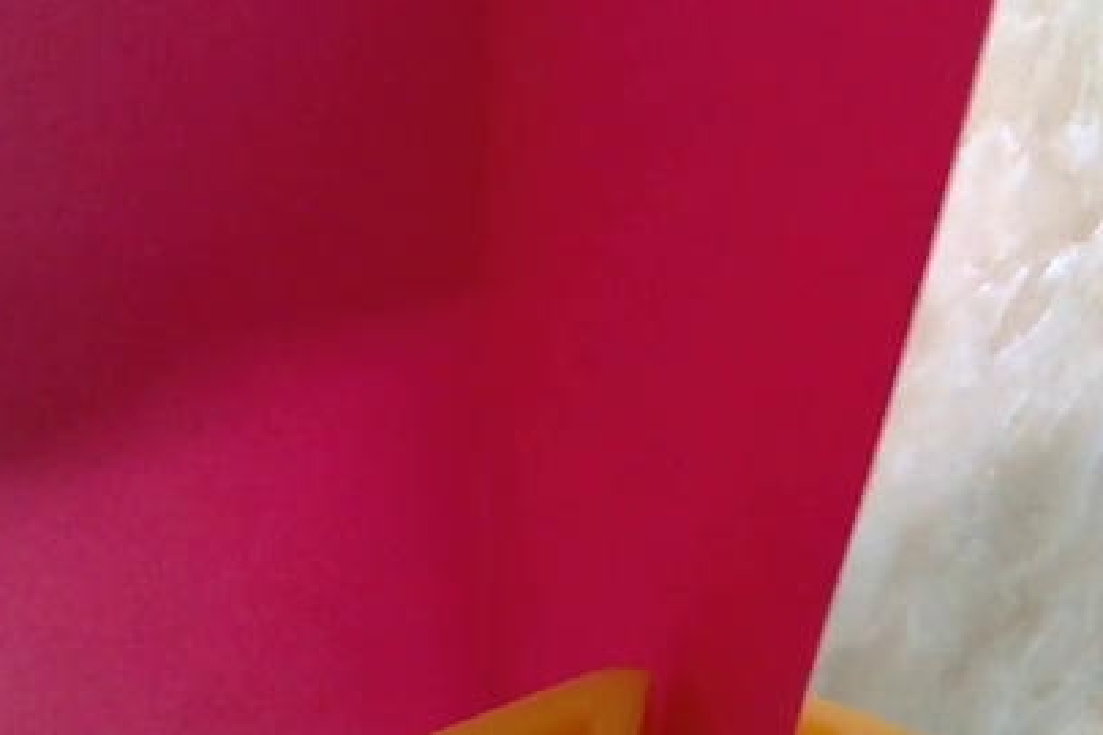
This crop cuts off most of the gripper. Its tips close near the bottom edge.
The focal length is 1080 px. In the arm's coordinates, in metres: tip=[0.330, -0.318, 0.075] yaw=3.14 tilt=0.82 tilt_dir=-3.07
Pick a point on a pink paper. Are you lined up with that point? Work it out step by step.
Pink paper: pixel (390, 137)
Spot straight below the gripper: (333, 480)
Error right in the image ≈ 0.013 m
Error up in the image ≈ 0.041 m
Image right, in the arm's axes = (cos(yaw), sin(yaw)) = (cos(3.14), sin(3.14)) = (-1.000, 0.002)
Image up, in the arm's axes = (-sin(yaw), cos(yaw)) = (-0.002, -1.000)
Move = error right * image right + error up * image up = 0.013 * (-1.000, 0.002) + 0.041 * (-0.002, -1.000) = (-0.013, -0.041) m
Target = tip + move = (0.330, -0.318) + (-0.013, -0.041) = (0.317, -0.359) m
Length of the move = sqrt((-0.013)^2 + (-0.041)^2) = 0.043 m
Lined up (within 0.02 m)? 0.043 >= 0.02, so no
